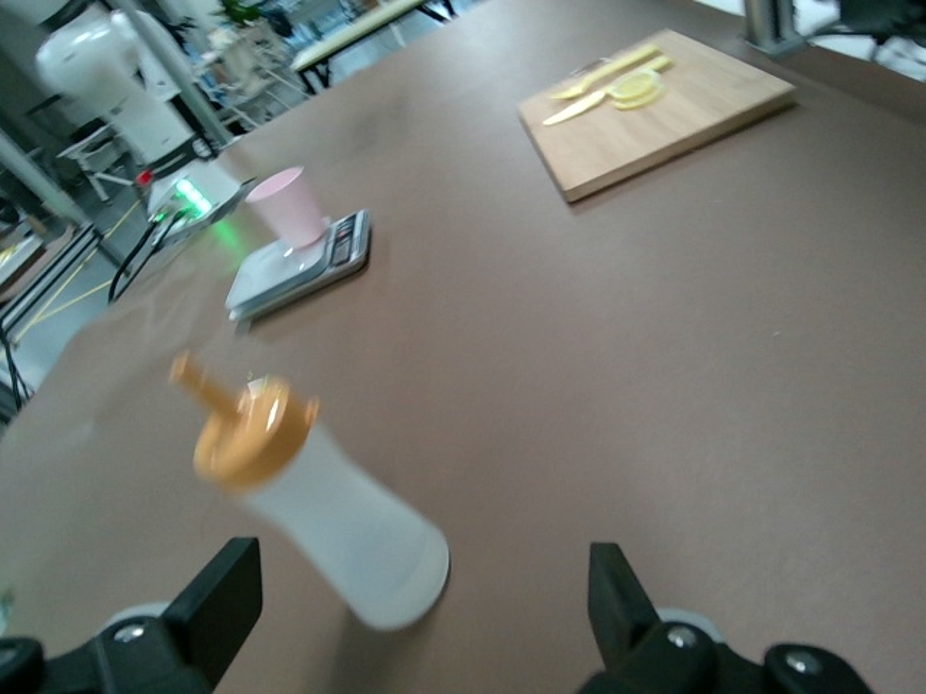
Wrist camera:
Input: The orange cap: how far in front of the fingers, along the direction the hand points in centimetres? Answer in JSON.
Output: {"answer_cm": 8.9}
Input: by how far is the orange cap above or below the gripper axis in the wrist cam image
Report lengths in centimetres. Answer in JSON. Use signs: + is down.
Output: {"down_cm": -1.2}
Input: Does the end effector need a leftward or rightward shift to align with the orange cap? Answer in JSON.
Output: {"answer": "left"}
